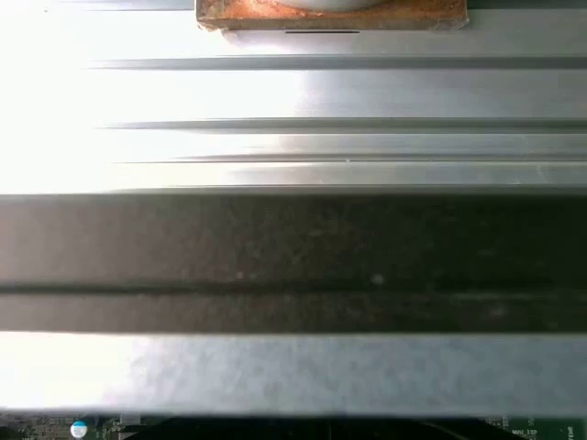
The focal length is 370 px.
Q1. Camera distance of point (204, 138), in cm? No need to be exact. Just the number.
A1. 21

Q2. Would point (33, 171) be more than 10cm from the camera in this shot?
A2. Yep.

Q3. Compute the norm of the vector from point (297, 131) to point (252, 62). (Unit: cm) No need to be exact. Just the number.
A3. 5

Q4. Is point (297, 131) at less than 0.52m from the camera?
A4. Yep.

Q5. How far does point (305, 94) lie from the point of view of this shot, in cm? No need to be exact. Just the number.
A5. 21

